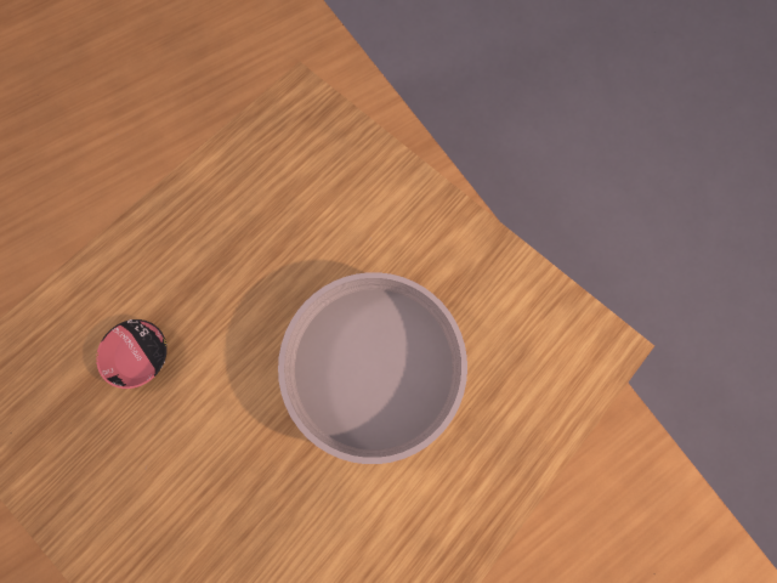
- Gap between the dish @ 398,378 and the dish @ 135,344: 0.090 meters
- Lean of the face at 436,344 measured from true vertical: 90 degrees
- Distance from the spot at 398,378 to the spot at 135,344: 0.204 meters
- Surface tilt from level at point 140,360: 0 degrees
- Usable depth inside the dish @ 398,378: 0.030 meters
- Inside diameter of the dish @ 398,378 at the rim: 0.122 meters
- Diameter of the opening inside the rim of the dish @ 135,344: 0.048 meters
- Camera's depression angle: 76 degrees
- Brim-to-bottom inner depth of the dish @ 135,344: 0.009 meters
